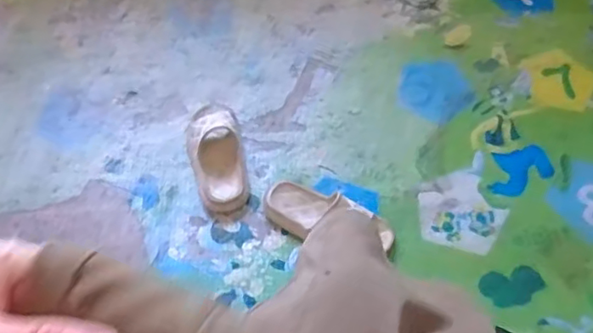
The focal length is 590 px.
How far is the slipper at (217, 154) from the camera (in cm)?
119.5
